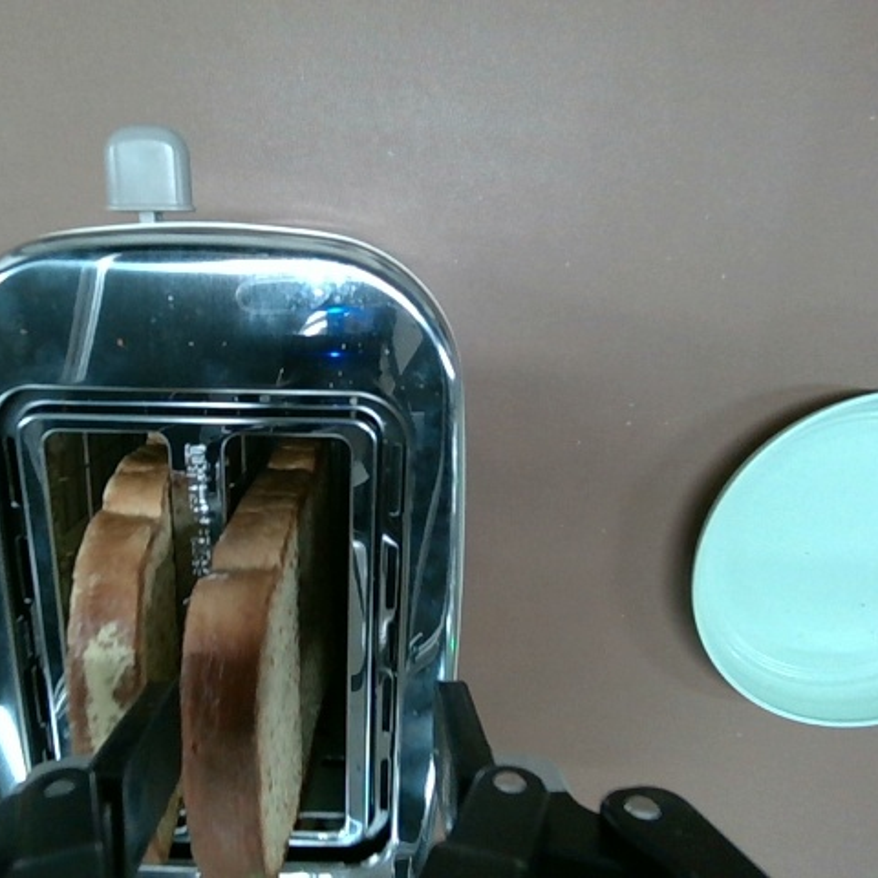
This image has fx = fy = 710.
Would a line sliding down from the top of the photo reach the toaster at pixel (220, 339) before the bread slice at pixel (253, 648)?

Yes.

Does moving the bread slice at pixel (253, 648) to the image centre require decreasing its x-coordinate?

No.

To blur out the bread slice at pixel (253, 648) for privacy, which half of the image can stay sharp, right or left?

Right.

